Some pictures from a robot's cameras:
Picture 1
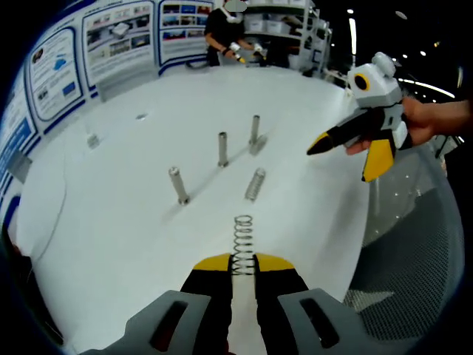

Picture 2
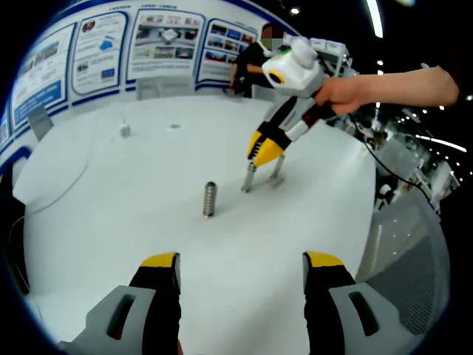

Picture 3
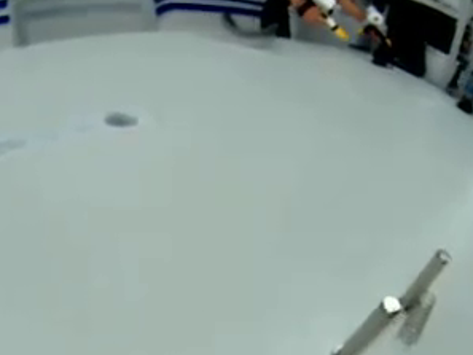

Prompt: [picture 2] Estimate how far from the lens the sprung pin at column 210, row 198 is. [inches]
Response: ~7.8 inches

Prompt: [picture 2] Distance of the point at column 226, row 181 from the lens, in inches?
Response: ~11.6 inches

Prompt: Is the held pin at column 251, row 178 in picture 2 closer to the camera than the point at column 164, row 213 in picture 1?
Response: no

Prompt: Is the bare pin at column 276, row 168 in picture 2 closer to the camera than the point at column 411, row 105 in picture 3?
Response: yes

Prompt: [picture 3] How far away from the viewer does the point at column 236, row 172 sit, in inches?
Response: ~13.0 inches

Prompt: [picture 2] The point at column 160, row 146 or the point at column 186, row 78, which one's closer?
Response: the point at column 160, row 146

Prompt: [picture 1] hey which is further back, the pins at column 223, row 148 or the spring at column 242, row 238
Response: the pins

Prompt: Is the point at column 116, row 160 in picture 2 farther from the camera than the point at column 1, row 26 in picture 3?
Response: no

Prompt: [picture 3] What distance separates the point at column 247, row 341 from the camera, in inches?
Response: ~7.1 inches

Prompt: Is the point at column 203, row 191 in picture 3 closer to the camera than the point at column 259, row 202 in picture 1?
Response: no

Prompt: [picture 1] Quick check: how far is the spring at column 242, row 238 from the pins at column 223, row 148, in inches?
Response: ~5.0 inches

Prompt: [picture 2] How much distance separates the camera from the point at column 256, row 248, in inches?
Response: ~7.6 inches

